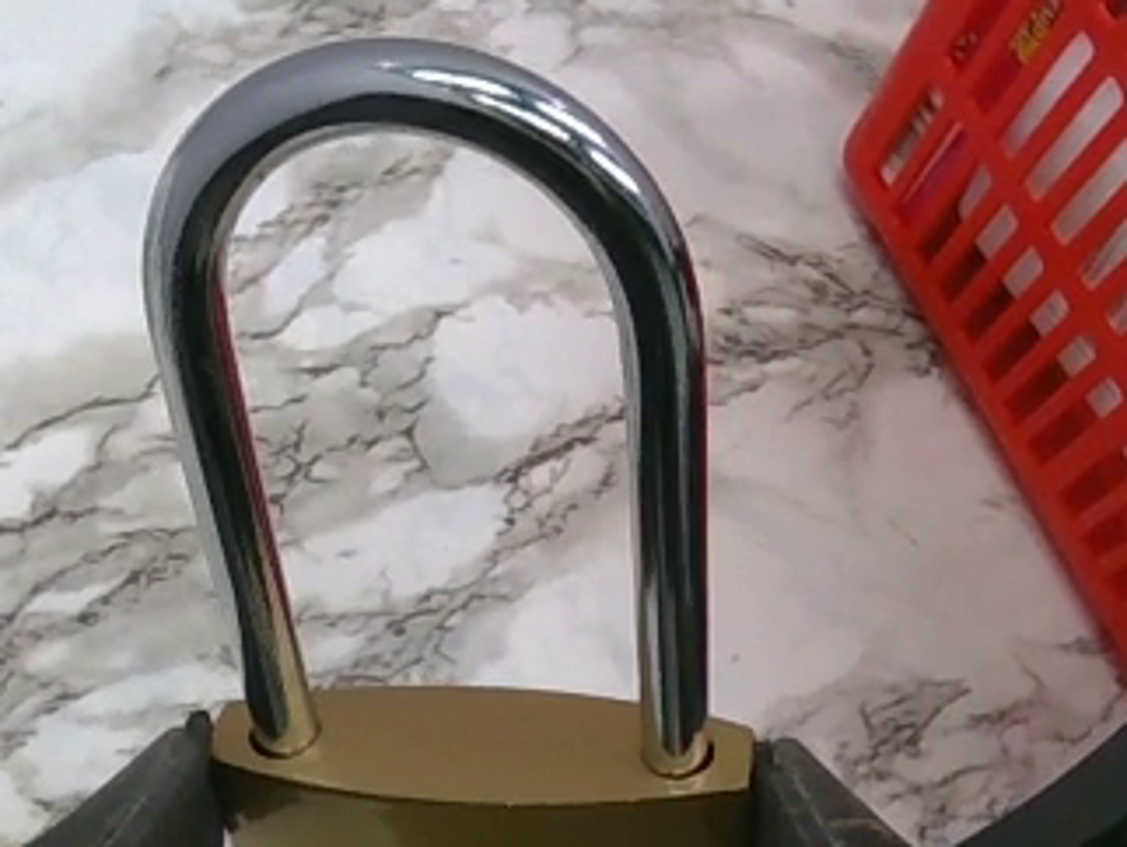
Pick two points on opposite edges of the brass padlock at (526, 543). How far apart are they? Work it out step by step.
Real size ≈ 4.5 cm
Endpoints: (221, 582), (700, 522)
Size in pixels = sqrt((700 - 221)^2 + (582 - 522)^2) = 483 px
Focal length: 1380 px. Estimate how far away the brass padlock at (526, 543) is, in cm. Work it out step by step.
Distance = focal length * real size / size in pixels = 1380 * 4.5 / 483 = 12.9 cm
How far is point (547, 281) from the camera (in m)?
0.395
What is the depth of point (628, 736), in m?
0.140
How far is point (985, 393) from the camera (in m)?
0.416
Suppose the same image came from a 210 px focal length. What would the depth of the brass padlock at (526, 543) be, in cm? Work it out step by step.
Distance = focal length * real size / size in pixels = 210 * 4.5 / 483 = 2.0 cm
